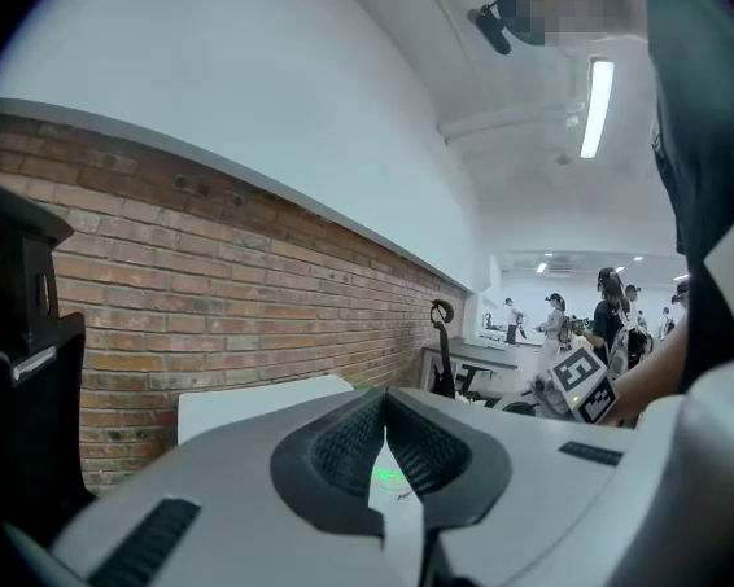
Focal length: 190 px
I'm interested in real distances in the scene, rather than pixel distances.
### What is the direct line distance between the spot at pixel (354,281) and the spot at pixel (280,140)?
approx. 0.693 metres

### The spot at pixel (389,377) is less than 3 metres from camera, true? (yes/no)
yes

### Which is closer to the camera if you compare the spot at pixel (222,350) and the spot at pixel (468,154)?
the spot at pixel (222,350)

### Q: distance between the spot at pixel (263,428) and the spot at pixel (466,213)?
approx. 2.688 metres

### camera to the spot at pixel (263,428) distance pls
approx. 0.065 metres

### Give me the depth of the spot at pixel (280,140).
approx. 0.514 metres

